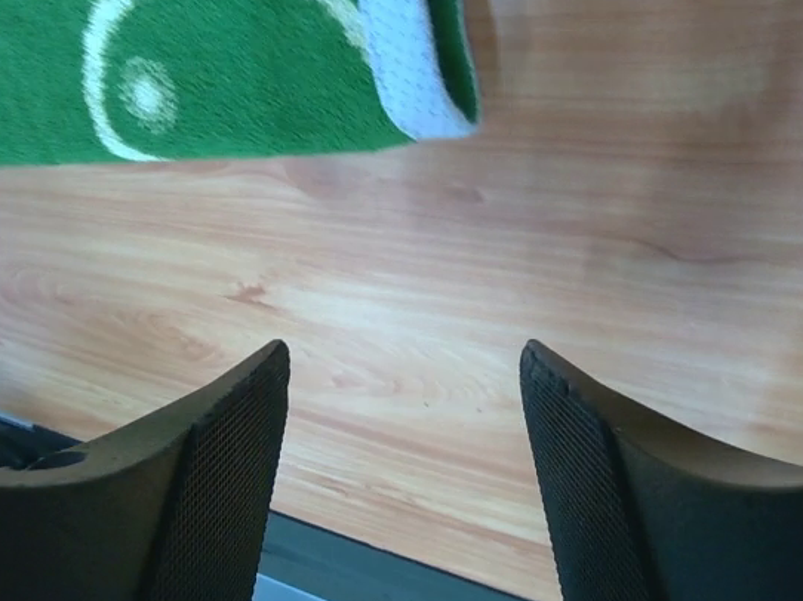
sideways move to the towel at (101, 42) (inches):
3.5 to the left
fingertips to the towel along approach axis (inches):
3.1
